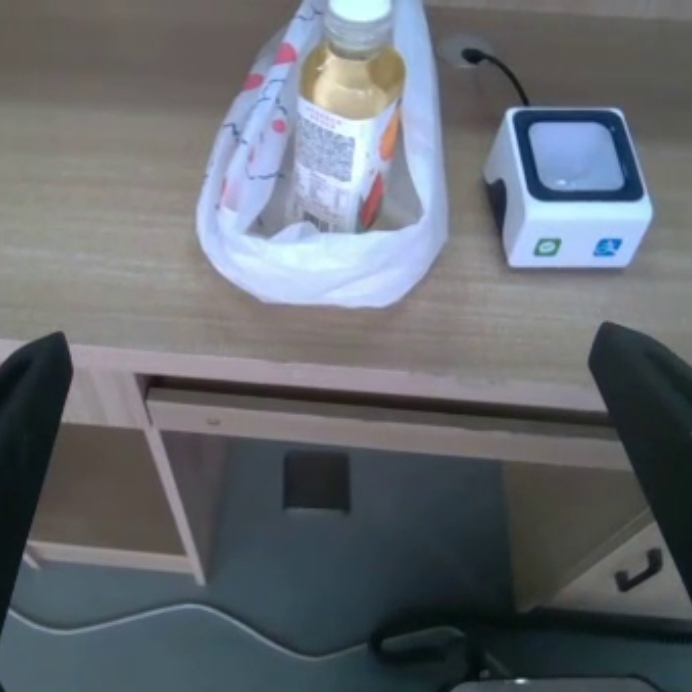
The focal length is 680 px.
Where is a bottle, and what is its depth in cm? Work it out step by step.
Pixel: (354, 70)
Edges: (299, 110), (398, 120)
Apparent span = sqrt((398 - 299)^2 + (120 - 110)^2) = 100 px
True span: about 6.5 cm
Depth = focal length * true span / apparent span = 680 * 6.5 / 100 = 44.2 cm
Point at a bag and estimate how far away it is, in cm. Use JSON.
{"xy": [294, 264], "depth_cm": 42.2}
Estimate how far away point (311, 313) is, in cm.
49.3
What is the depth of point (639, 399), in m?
0.111
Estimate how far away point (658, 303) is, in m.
0.501
